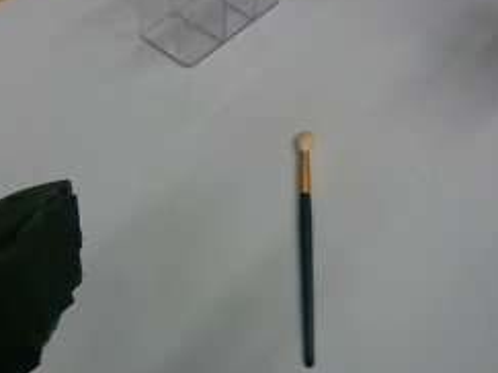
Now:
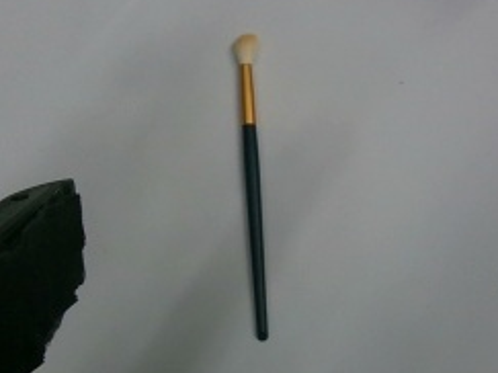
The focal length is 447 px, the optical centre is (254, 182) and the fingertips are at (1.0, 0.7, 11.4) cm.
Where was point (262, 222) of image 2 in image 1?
[312, 268]
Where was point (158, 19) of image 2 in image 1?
[239, 117]
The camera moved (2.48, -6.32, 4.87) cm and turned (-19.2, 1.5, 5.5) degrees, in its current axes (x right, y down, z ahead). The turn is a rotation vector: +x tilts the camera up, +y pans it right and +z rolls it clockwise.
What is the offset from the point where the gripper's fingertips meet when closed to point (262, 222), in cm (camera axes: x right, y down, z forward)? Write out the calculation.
In image 1: (312, 268)
Lens distortion: small
With the camera's turn undone = (312, 268) rotated by (19.2, -1.5, -5.5) degrees = (300, 112)
Disparity in y = 112 - 222 = -110 px
Pixels from centre = 112 - 182 = -70 px
Depth = (focal length * move down - pixels from centre * move ahead) / disparity = (447 * (-6.32) - (-70) * 4.87) / (-110) = (-2825.04 - (-340.9)) / (-110) = -2484.14 / (-110) = 22.6 cm
Right of the camera = (x - centre x) * depth / focal length = (262 - 254) * 22.6 / 447 = 0.4 cm
Down from the camera = (y - centre y) * depth / focal length = (222 - 182) * 22.6 / 447 = 2.0 cm
Offset = (right, down, depth) - fingertips = (0.4, 2.0, 22.6) - (1.0, 0.7, 11.4) = (-0.6, 1.3, 11.2) cm
If I closed now, would that point be between the fingertips? no
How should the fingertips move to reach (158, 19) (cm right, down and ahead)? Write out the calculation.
In image 1: (239, 117)
Lens distortion: small
With the camera's turn undone = (239, 117) rotated by (19.2, -1.5, -5.5) degrees = (210, -48)
Disparity in y = -48 - 19 = -67 px
Pixels from centre = -48 - 182 = -230 px
Depth = (focal length * move down - pixels from centre * move ahead) / disparity = (447 * (-6.32) - (-230) * 4.87) / (-67) = (-2825.04 - (-1120.1)) / (-67) = -1704.94 / (-67) = 25.4 cm
Right of the camera = (x - centre x) * depth / focal length = (158 - 254) * 25.4 / 447 = -5.5 cm
Down from the camera = (y - centre y) * depth / focal length = (19 - 182) * 25.4 / 447 = -9.3 cm
Offset = (right, down, depth) - fingertips = (-5.5, -9.3, 25.4) - (1.0, 0.7, 11.4) = (-6.5, -10.0, 14.0) cm
If I closed now, would that point be between the fingertips? no
